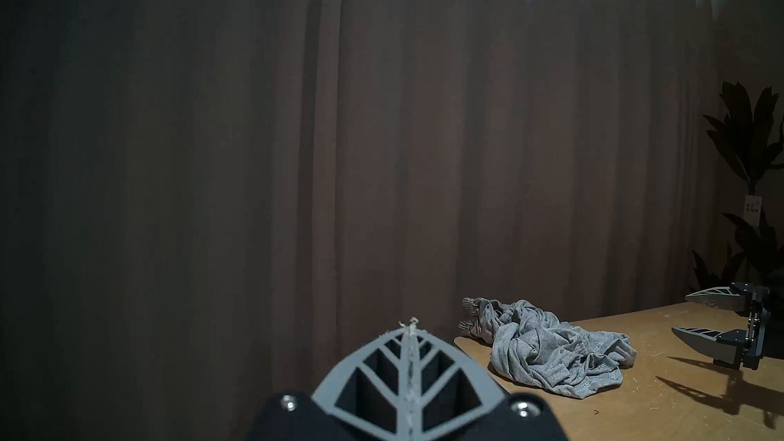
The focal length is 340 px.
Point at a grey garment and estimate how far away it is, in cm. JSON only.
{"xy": [541, 351], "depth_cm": 39.9}
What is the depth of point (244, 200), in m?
0.873
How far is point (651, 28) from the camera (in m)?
1.264
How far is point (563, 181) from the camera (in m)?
1.190
